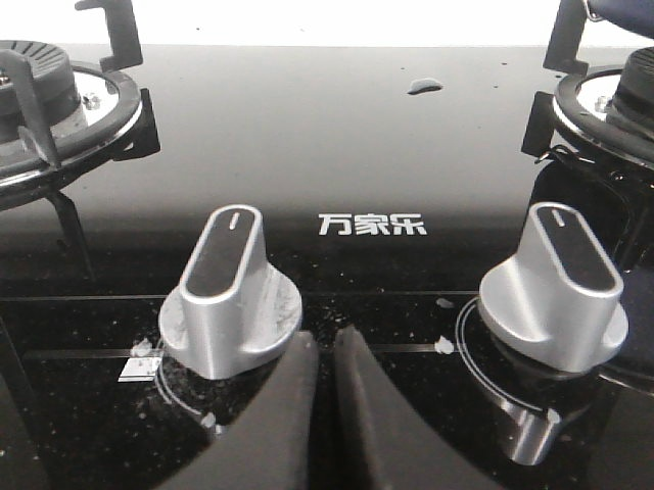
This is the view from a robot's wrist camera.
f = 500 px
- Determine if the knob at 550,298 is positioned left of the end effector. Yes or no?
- No.
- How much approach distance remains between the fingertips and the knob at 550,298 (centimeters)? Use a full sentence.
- The approach depth from the fingertips to the knob at 550,298 is about 2.2 centimeters.
